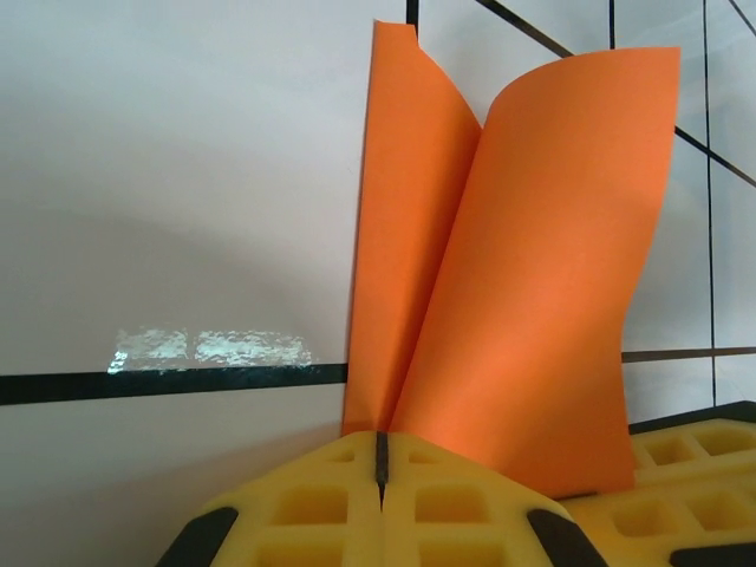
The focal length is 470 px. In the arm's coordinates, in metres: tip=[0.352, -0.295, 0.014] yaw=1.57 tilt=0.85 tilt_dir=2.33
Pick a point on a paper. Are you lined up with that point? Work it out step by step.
Paper: pixel (510, 384)
Going straight down, the gripper lands at: (367, 451)
Offset right in the image ≈ 0.024 m
Offset up in the image ≈ 0.014 m
Image right, in the arm's axes = (cos(yaw), sin(yaw)) = (cos(1.57), sin(1.57)) = (0.001, 1.000)
Image up, in the arm's axes = (-sin(yaw), cos(yaw)) = (-1.000, 0.001)
Move = offset right × image right + offset up × image up = 0.024 × (0.001, 1.000) + 0.014 × (-1.000, 0.001) = (-0.014, 0.024) m
Goal = tip + move = (0.352, -0.295) + (-0.014, 0.024) = (0.338, -0.271) m
Distance to move = √((-0.014)² + 0.024²) = 0.028 m
Lined up (within 0.02 m)? 0.028 ≥ 0.02, so no
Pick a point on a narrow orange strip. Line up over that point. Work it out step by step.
Narrow orange strip: pixel (423, 129)
Going straight down, the gripper lands at: (367, 451)
Offset right in the image ≈ 0.013 m
Offset up in the image ≈ 0.071 m
Image right, in the arm's axes = (cos(yaw), sin(yaw)) = (cos(1.57), sin(1.57)) = (0.001, 1.000)
Image up, in the arm's axes = (-sin(yaw), cos(yaw)) = (-1.000, 0.001)
Move = offset right × image right + offset up × image up = 0.013 × (0.001, 1.000) + 0.071 × (-1.000, 0.001) = (-0.071, 0.013) m
Goal = tip + move = (0.352, -0.295) + (-0.071, 0.013) = (0.281, -0.282) m
Distance to move = √((-0.071)² + 0.013²) = 0.072 m
Lined up before the move (within 0.02 m)? 0.072 ≥ 0.02, so no
